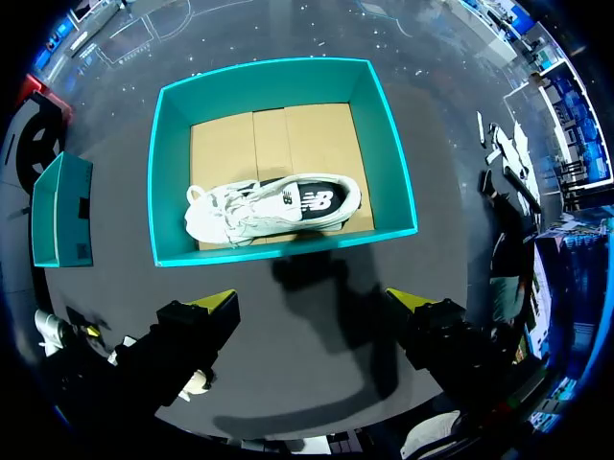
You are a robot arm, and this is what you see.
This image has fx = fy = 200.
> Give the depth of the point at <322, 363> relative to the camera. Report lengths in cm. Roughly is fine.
36
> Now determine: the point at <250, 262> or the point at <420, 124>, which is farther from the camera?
point at <420, 124>
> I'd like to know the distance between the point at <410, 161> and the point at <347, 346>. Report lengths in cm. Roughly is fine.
43
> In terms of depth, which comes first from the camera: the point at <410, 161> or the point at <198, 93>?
point at <198, 93>
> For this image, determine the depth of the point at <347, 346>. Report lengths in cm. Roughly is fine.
37
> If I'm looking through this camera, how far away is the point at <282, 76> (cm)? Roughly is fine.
29
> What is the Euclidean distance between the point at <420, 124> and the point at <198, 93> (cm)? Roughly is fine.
51
